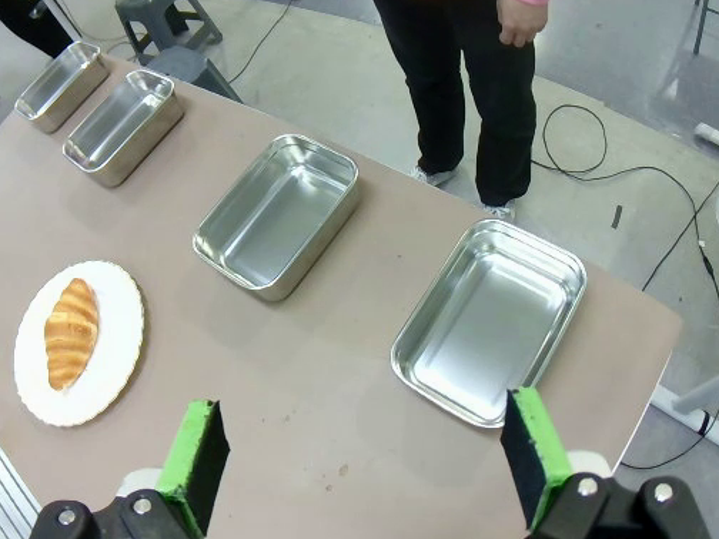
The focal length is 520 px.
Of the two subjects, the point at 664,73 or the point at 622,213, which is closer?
the point at 622,213

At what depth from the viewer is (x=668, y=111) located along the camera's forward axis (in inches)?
63.11

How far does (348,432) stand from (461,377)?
12.4cm

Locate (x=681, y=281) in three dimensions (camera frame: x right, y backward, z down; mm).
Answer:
(971, -1346, 38)

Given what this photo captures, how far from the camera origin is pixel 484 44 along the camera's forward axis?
93.8cm

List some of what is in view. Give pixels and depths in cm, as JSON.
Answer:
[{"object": "plate", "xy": [96, 391], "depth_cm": 54.8}, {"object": "bread", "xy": [69, 330], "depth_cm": 56.0}]

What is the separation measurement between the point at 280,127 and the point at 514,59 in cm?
56.9

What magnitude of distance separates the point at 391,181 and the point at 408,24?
578 mm

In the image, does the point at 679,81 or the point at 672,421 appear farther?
the point at 679,81

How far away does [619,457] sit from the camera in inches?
16.74

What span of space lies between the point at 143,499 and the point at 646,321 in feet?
1.690

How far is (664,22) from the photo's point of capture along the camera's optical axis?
5.861 ft

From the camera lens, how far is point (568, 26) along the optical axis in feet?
6.087

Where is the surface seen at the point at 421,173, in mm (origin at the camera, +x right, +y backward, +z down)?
(199, -1618, -306)

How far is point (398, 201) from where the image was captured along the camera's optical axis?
594 millimetres

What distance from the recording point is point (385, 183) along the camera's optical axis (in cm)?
60.8

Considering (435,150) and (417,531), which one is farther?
(435,150)

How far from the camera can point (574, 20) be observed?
1862 millimetres
